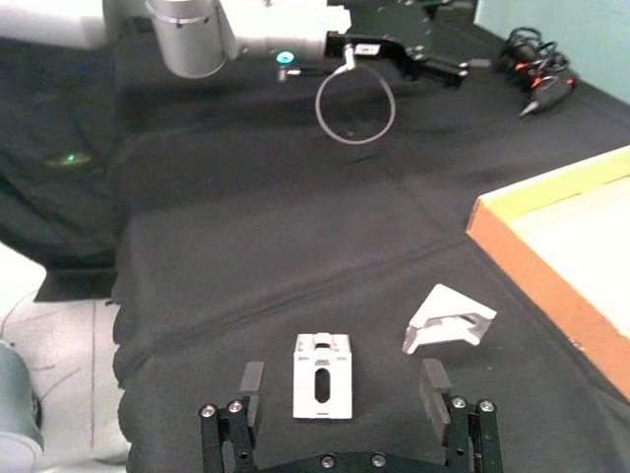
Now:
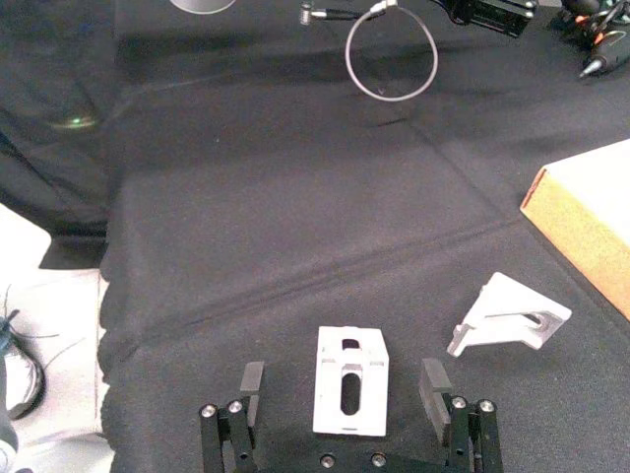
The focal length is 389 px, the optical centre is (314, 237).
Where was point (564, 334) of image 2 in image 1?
[497, 332]
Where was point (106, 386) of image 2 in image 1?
[122, 391]
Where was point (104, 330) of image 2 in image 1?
[118, 345]
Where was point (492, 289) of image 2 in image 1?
[434, 297]
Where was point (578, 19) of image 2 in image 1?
[518, 66]
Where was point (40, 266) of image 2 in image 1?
[35, 299]
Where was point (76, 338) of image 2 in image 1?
[71, 369]
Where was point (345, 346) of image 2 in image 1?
[317, 347]
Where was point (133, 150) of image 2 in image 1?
[137, 191]
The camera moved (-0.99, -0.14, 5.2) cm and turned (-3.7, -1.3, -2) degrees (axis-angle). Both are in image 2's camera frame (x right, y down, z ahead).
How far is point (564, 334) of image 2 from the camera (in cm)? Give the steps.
In image 1: (497, 332)
Lens distortion: small
With the camera's turn undone = (497, 332) rotated by (3.7, 1.3, 2) degrees = (502, 313)
Parallax in x = 502 - 564 = -62 px
Pixels from centre = 502 - 314 = 188 px
Depth = (focal length · move right - pixels from centre · move ahead) / parallax = (389 · (-0.99) - 188 · 5.2) / (-62) = (-385.11 - 977.6) / (-62) = -1362.71 / (-62) = 22.0 cm
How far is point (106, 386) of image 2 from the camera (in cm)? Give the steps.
In image 1: (122, 391)
Lens distortion: small
With the camera's turn undone = (122, 391) rotated by (3.7, 1.3, 2) degrees = (132, 355)
Parallax in y = 355 - 386 = -31 px
Pixels from centre = 355 - 237 = 118 px
Depth = (focal length · move down - pixels from centre · move ahead) / parallax = (389 · (-0.14) - 118 · 5.2) / (-31) = (-54.46 - 613.6) / (-31) = -668.06 / (-31) = 21.6 cm
